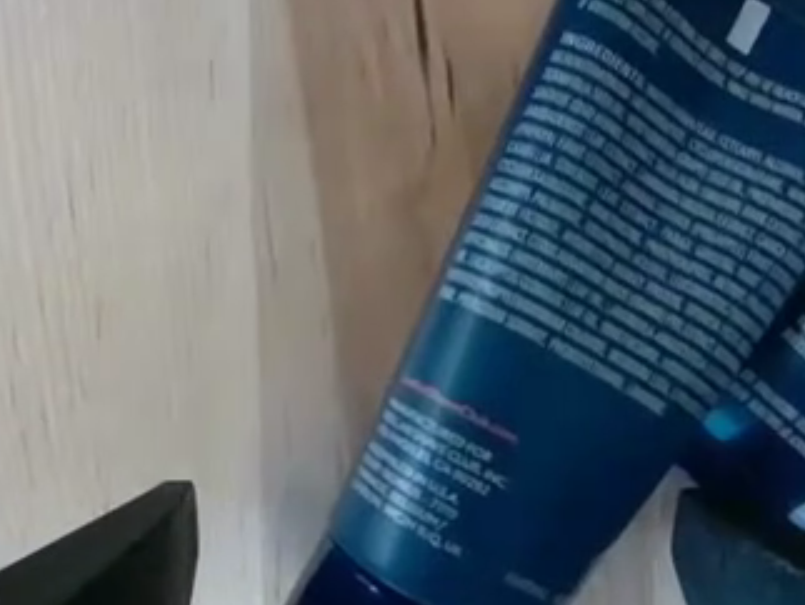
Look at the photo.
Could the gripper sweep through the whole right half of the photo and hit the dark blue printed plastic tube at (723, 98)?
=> Yes.
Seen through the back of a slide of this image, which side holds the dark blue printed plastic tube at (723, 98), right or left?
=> Left.
